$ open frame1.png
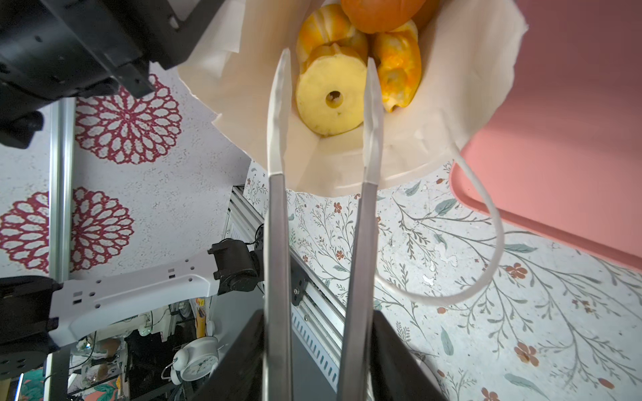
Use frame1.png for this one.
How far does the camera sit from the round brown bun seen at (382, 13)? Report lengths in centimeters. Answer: about 18.4 cm
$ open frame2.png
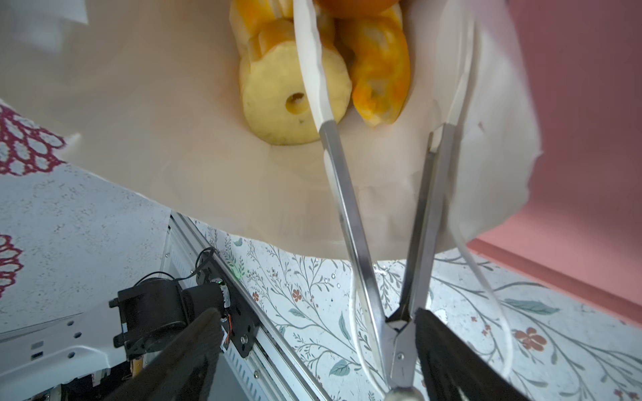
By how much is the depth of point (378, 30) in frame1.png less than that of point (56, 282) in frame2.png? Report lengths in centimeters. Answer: 28.2 cm
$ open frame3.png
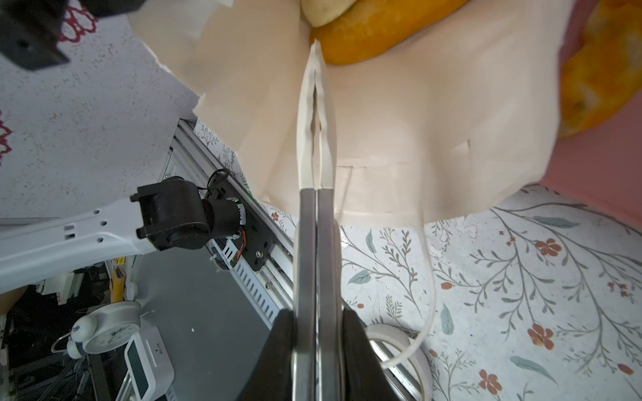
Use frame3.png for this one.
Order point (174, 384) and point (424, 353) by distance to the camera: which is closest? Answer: point (424, 353)
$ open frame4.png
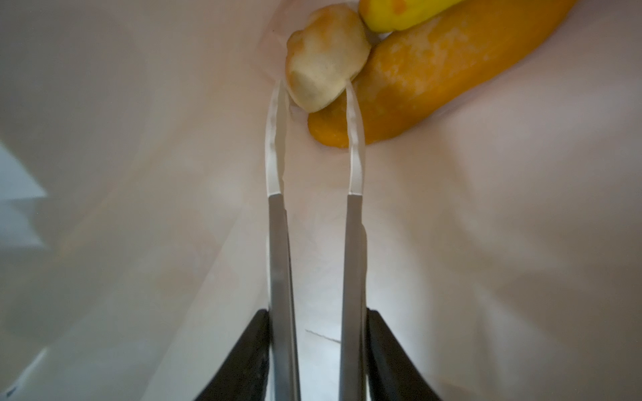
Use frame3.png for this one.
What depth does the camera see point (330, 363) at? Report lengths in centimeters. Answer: about 7.1 cm
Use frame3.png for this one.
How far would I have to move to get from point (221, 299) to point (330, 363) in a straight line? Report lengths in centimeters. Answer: about 43.0 cm
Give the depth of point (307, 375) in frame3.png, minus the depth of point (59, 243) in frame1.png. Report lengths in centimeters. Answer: -41.2 cm
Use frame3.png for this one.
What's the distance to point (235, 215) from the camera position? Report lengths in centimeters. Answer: about 38.2 cm
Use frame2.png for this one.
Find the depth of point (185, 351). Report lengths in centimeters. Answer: about 7.1 cm
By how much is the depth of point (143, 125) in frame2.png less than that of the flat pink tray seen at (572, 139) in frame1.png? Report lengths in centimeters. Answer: 7.3 cm
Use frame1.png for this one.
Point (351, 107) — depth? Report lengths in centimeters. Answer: about 23.3 cm
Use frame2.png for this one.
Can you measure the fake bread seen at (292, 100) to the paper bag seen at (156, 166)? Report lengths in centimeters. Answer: about 9.5 cm
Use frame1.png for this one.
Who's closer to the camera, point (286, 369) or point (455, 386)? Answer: point (286, 369)
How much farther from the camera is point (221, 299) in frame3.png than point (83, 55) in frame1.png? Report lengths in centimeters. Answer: 29.7 cm
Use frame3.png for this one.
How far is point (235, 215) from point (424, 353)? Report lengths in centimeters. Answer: about 31.9 cm
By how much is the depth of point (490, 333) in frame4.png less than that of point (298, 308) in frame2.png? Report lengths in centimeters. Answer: 14.0 cm
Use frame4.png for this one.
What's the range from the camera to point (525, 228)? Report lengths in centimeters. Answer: about 15.3 cm
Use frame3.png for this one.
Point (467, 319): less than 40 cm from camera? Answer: yes
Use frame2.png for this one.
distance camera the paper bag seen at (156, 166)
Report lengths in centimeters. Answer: about 12.7 cm
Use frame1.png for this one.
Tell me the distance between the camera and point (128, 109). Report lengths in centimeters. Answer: about 48.7 cm
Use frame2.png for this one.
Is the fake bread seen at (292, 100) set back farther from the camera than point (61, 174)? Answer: no
